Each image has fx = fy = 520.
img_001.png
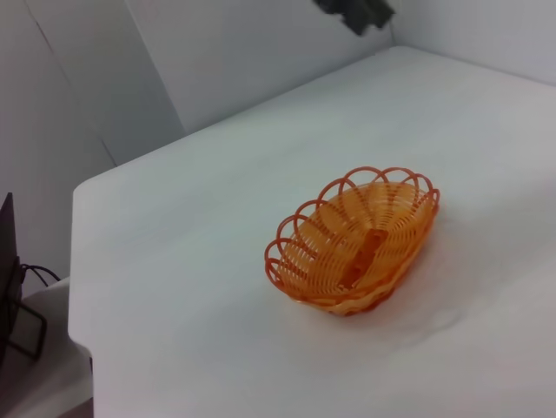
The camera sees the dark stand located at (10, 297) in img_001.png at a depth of 0.958 metres.
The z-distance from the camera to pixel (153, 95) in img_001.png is 1.206 metres.
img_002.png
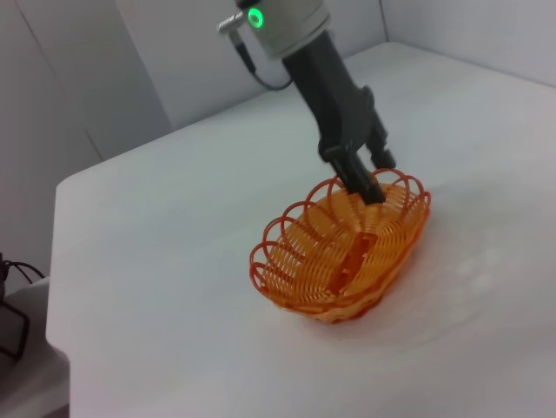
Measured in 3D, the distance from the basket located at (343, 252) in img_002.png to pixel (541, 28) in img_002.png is 0.373 metres.
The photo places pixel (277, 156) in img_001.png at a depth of 0.740 metres.
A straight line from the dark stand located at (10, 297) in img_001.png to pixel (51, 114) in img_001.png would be 0.426 metres long.
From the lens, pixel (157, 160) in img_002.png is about 0.829 metres away.
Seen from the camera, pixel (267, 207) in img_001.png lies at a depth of 0.630 metres.
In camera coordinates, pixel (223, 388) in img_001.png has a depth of 0.414 metres.
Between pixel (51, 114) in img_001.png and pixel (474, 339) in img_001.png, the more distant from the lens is pixel (51, 114) in img_001.png.
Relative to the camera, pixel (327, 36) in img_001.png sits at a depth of 0.929 metres.
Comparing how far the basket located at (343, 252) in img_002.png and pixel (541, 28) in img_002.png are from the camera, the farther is pixel (541, 28) in img_002.png.
